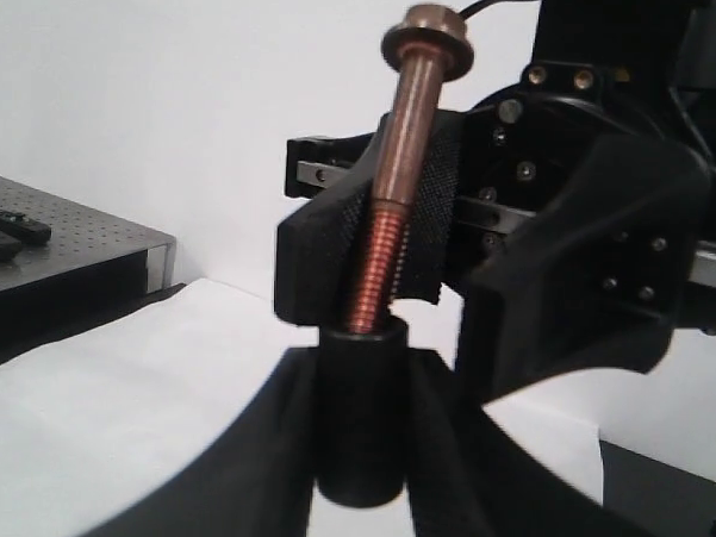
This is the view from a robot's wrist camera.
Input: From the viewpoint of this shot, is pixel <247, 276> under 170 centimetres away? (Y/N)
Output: Y
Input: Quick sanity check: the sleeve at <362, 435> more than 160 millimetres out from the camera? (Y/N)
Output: N
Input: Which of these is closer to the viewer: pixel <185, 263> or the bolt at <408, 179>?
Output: the bolt at <408, 179>
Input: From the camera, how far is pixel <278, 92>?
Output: 709 millimetres
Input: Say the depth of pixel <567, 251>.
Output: 117 millimetres
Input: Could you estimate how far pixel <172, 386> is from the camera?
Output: 595 millimetres
